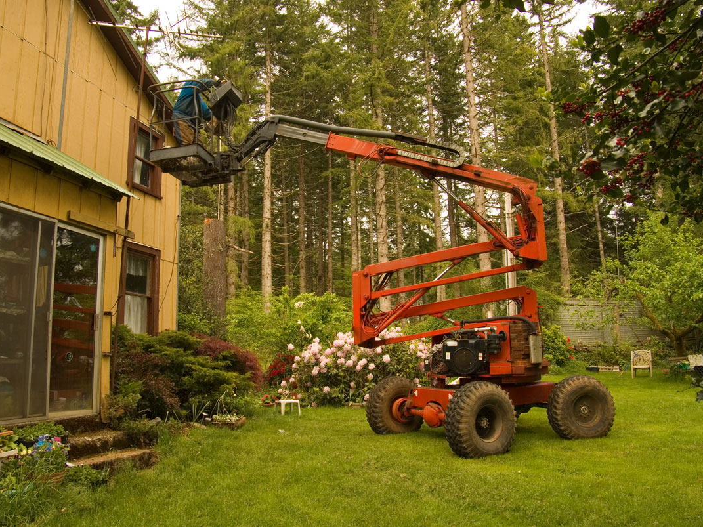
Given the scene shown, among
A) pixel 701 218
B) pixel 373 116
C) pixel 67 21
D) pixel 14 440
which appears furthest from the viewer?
pixel 373 116

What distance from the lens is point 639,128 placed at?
2.75 metres

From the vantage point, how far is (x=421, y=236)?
36.8 metres

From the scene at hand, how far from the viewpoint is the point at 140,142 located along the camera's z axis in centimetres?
1013

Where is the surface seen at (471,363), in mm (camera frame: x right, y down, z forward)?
(1703, 1418, 7671)

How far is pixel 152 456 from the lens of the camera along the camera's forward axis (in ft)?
19.6

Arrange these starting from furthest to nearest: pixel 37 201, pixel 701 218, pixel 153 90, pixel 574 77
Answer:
pixel 574 77, pixel 153 90, pixel 37 201, pixel 701 218

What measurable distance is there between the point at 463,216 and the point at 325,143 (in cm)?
2734

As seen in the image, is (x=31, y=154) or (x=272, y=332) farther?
(x=272, y=332)

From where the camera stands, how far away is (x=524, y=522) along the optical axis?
4.57 meters

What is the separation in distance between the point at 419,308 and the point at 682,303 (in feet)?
32.8

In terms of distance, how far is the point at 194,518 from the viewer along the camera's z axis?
4538mm

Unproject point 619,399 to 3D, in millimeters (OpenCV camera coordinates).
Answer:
(5655, 2873, 11491)

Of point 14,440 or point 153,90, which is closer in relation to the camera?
point 14,440

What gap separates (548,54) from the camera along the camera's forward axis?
2856 centimetres

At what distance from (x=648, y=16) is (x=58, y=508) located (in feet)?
17.4

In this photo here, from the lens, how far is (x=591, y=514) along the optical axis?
468cm

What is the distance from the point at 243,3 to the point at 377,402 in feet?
69.4

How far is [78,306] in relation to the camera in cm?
636

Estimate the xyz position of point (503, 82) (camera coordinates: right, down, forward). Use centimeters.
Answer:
(606, -725, 2165)

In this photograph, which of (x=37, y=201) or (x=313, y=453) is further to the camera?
(x=313, y=453)

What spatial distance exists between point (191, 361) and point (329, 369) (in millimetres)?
4322

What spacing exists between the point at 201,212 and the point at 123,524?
20476 mm
